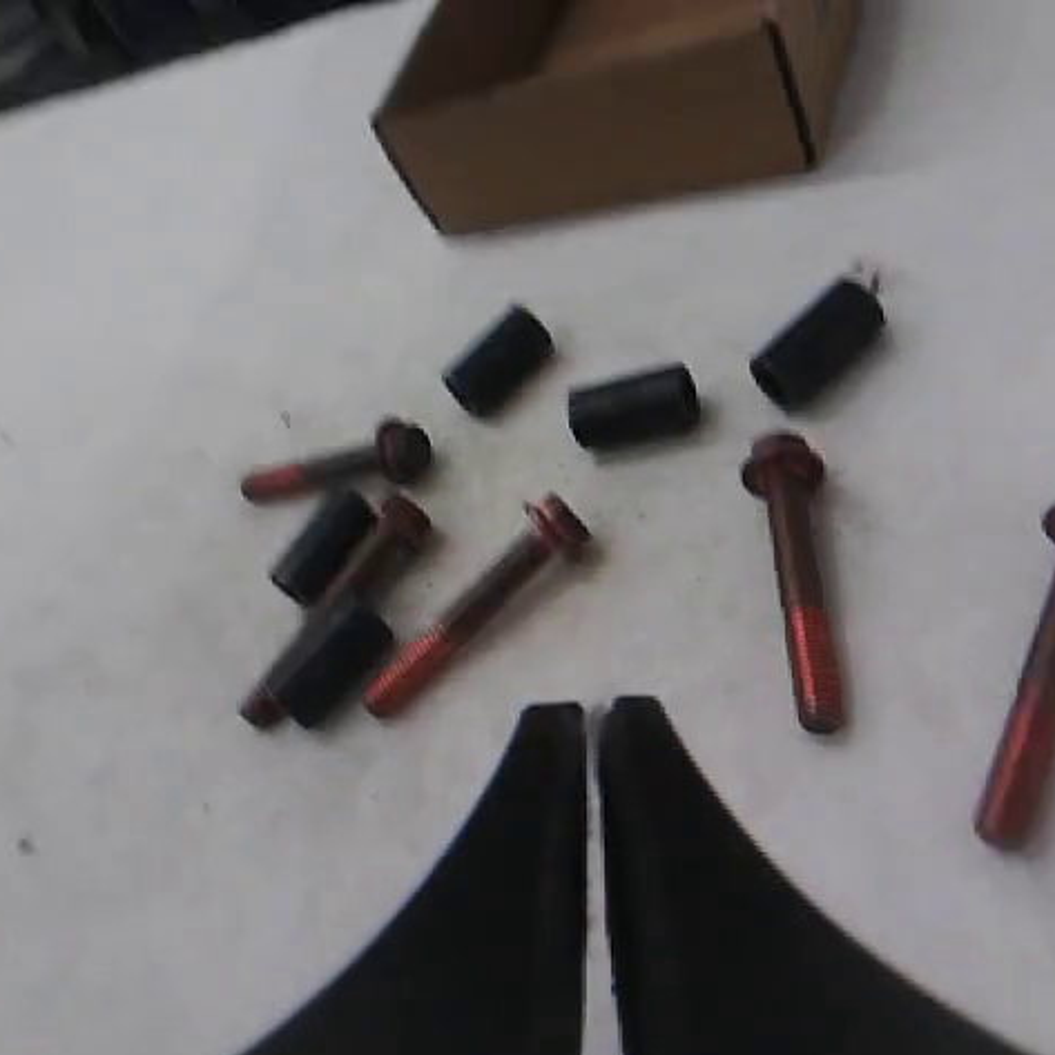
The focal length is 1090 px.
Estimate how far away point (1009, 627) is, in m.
0.225
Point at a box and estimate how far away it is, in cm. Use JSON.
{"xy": [527, 110], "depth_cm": 34.8}
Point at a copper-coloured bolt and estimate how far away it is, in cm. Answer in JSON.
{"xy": [781, 473], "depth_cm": 26.0}
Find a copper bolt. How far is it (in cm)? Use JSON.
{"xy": [400, 534], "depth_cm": 30.4}
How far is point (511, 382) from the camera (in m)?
0.335
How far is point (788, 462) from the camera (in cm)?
26.0
